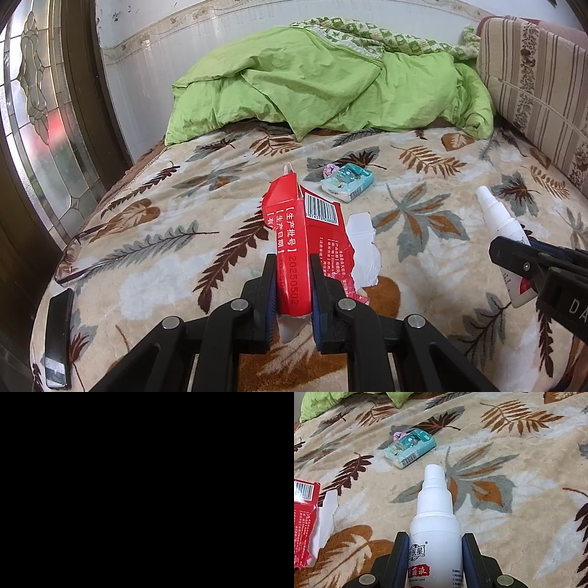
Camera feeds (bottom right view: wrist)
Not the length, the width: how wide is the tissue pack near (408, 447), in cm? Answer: about 8.1 cm
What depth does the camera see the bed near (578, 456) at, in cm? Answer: about 25.1 cm
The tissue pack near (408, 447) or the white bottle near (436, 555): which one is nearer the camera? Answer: the white bottle
